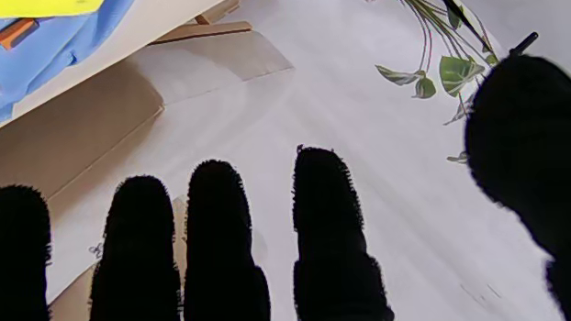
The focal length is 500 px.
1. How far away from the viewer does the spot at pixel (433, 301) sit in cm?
74.7
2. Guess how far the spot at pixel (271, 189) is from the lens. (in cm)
72.4
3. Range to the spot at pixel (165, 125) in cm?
64.0
